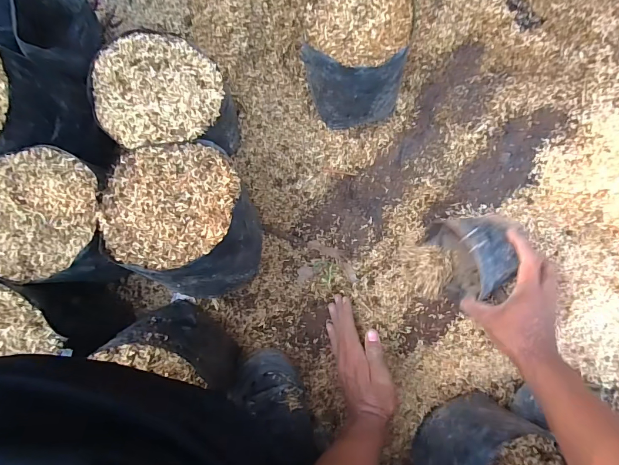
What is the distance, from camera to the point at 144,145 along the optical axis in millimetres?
436

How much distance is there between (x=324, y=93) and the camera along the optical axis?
536 mm

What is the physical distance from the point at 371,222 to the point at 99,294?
1.396ft

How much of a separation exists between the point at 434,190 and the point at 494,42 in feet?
1.02

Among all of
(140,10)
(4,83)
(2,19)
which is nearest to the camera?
(4,83)

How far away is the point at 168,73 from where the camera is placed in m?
0.44

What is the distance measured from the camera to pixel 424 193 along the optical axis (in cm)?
60.2

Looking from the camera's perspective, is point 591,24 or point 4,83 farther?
point 591,24

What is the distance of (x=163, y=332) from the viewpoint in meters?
0.41

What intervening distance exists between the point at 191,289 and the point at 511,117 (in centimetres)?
60.7

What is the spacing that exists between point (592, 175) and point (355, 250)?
40.5 cm

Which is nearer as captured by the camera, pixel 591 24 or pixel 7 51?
pixel 7 51

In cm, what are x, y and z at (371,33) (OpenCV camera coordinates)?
(8.1, -26.0, 46.3)

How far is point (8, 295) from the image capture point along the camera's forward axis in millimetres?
389

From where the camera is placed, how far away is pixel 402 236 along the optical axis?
0.58 meters

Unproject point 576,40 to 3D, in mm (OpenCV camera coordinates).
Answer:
(492, -353, 652)

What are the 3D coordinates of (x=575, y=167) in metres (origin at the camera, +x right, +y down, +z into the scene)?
(0.451, -0.110, 0.602)

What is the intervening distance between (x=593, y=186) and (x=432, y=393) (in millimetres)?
416

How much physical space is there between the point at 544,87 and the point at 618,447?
588mm

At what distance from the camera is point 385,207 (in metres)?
0.60

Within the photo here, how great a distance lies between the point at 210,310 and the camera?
541 millimetres

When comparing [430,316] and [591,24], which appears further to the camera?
[591,24]

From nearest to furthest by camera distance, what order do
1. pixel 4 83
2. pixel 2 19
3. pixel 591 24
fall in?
pixel 4 83 → pixel 2 19 → pixel 591 24
